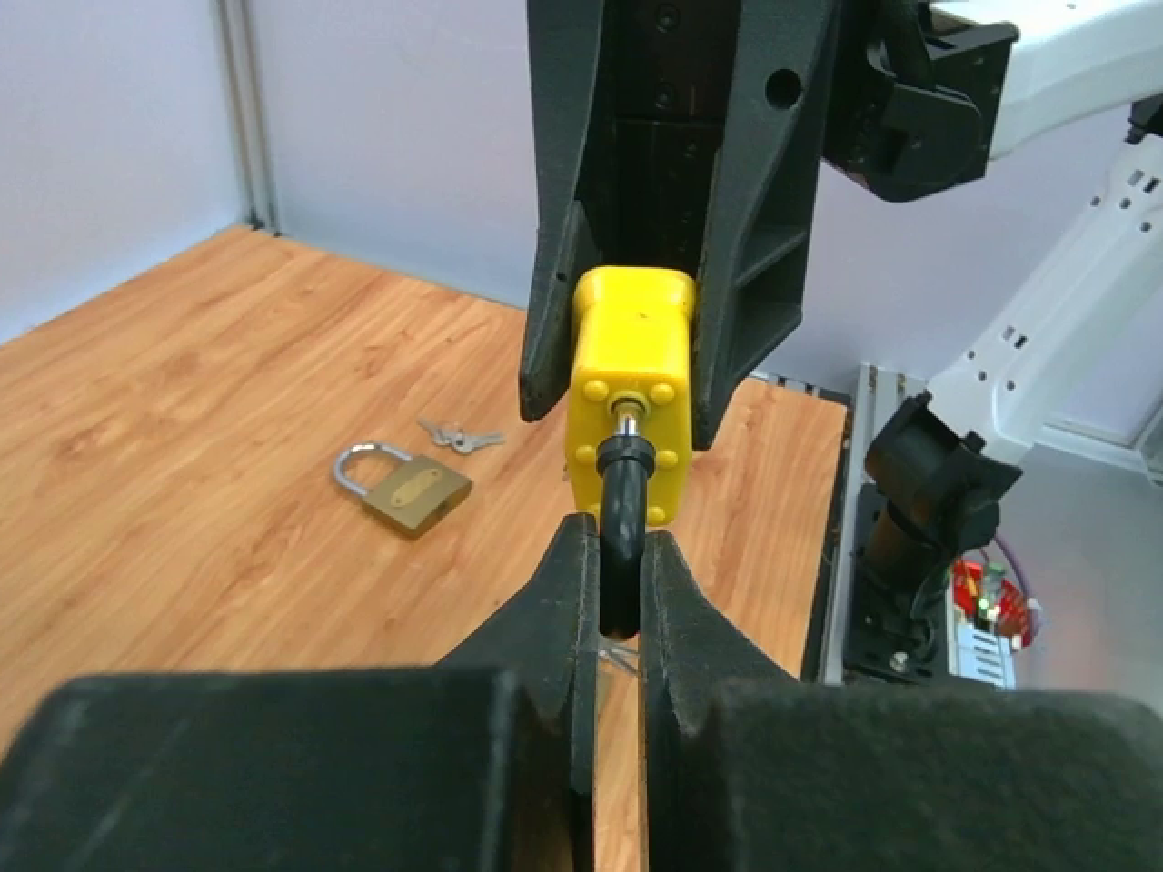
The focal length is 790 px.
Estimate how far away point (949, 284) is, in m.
0.770
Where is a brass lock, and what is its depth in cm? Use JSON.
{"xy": [422, 489], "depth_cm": 57.9}
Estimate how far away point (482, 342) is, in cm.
76.8
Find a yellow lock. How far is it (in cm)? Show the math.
Position in the image: (636, 300)
Opposite edges: (568, 394), (688, 397)
Size in pixels = √((688 − 568)² + (397 − 394)²) = 120 px
Physical size ≈ 2.2 cm
Depth = focal length × physical size ÷ size in pixels = 790 × 2.2 ÷ 120 = 14.5 cm
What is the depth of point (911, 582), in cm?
55.6
